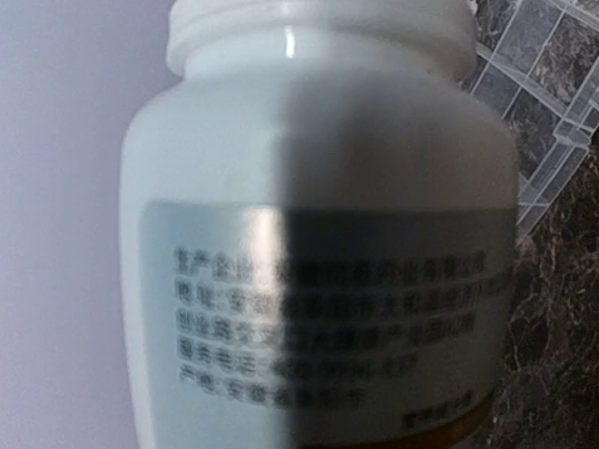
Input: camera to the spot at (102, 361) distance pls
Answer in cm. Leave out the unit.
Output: 46.9
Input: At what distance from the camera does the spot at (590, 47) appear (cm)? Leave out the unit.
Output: 9.3
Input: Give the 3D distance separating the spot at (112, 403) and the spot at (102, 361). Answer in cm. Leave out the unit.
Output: 6.1
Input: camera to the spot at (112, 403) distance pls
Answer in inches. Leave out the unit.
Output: 18.9
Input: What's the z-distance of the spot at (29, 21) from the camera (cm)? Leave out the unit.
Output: 38.5
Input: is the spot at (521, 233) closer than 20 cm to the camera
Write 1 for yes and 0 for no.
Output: 1
